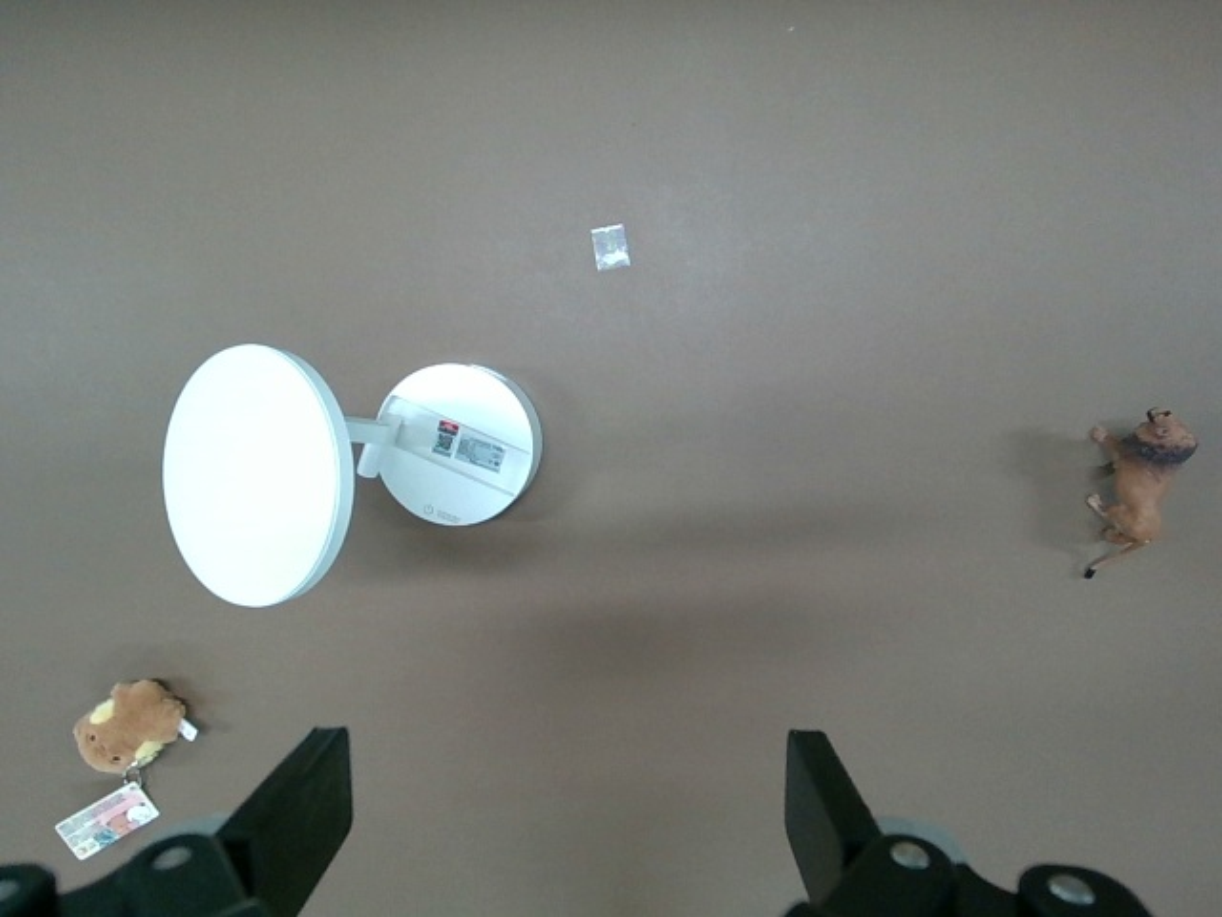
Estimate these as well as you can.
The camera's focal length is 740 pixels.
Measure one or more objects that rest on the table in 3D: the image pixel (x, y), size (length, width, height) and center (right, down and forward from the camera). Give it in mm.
1. lion figurine: [1144, 463]; [115, 47, 61]; [357, 25, 506] mm

